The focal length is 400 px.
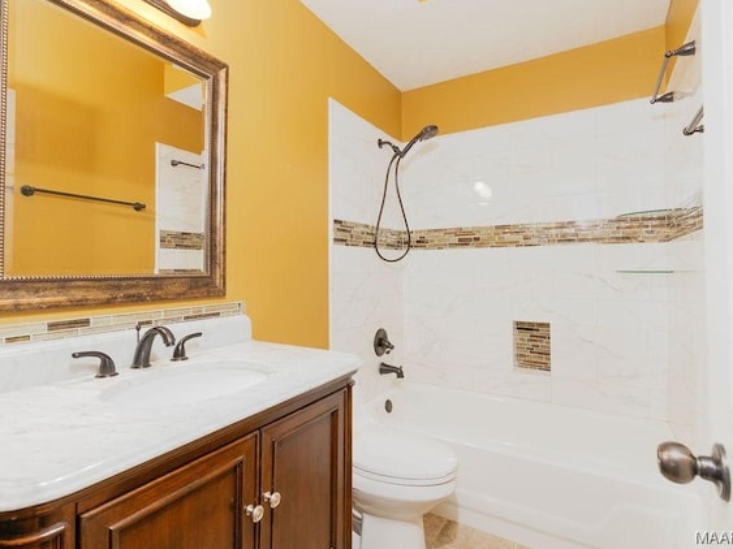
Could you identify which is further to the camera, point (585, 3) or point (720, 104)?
point (585, 3)

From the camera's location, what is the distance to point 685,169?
1.64 m

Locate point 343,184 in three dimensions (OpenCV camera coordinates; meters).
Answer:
(-0.13, -0.49, 2.13)

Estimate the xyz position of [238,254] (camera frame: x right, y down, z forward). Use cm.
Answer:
(-49, -8, 151)

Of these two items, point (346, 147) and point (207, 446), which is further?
point (346, 147)

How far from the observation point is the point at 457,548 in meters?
1.78

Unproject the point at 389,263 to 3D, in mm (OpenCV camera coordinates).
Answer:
(153, -74, 2597)

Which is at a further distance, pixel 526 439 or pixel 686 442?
pixel 526 439

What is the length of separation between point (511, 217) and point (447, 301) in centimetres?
65

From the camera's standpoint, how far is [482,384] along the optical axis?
2.48m

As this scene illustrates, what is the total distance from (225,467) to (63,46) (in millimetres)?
1153

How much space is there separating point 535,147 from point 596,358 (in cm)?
125

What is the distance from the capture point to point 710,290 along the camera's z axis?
0.60 meters

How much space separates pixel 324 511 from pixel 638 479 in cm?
137

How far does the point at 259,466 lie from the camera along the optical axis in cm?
86

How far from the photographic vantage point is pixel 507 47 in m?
2.25

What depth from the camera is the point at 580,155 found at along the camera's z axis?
2.24m

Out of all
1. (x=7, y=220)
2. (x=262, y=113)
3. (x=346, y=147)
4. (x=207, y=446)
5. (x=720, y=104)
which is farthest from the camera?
(x=346, y=147)

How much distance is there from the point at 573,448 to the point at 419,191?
1787mm

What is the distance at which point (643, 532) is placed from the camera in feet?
5.22

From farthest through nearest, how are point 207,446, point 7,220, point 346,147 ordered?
point 346,147, point 7,220, point 207,446

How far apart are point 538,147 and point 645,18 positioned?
2.45 feet

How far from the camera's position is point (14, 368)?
2.94 ft
